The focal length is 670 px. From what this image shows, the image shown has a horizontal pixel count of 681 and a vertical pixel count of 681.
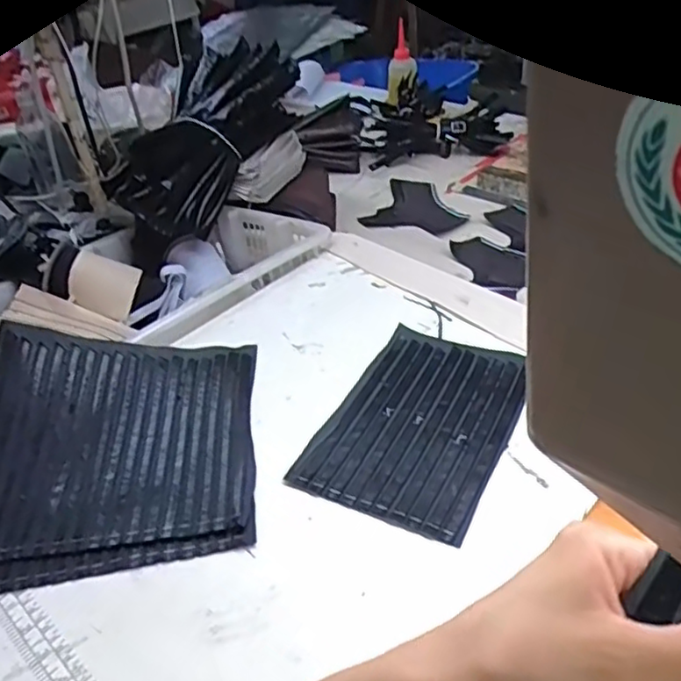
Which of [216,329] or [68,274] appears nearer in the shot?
[216,329]

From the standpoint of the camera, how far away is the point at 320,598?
1.469 ft

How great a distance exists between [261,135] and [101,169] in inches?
8.64

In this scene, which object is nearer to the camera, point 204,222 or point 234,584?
point 234,584

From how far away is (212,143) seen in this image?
2.712 feet

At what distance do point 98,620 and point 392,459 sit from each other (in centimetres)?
23.9

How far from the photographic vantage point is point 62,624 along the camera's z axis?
0.448 m

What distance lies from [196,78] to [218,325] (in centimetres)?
38.1

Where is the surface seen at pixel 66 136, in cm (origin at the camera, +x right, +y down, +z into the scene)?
(-36.4, -27.1, 89.1)

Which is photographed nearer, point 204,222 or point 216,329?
point 216,329

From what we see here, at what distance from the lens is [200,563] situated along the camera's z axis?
476mm

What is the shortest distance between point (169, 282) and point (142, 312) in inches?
2.28

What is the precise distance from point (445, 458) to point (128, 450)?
0.855 ft

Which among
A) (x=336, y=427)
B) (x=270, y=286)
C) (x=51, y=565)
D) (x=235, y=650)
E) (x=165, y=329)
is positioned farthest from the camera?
(x=270, y=286)

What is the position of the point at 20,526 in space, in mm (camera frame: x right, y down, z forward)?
(-241, 140, 505)

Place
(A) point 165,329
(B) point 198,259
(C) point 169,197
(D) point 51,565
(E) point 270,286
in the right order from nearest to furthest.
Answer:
(D) point 51,565
(A) point 165,329
(E) point 270,286
(C) point 169,197
(B) point 198,259

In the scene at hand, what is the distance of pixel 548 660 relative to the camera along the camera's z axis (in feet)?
0.711

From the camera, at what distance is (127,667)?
0.425 meters

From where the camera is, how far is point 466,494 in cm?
50.3

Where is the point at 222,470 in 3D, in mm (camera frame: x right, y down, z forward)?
(-93, 103, 532)

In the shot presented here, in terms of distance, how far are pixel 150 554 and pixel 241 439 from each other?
11.7cm

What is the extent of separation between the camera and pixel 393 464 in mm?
532

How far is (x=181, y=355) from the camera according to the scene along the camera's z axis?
0.639 m
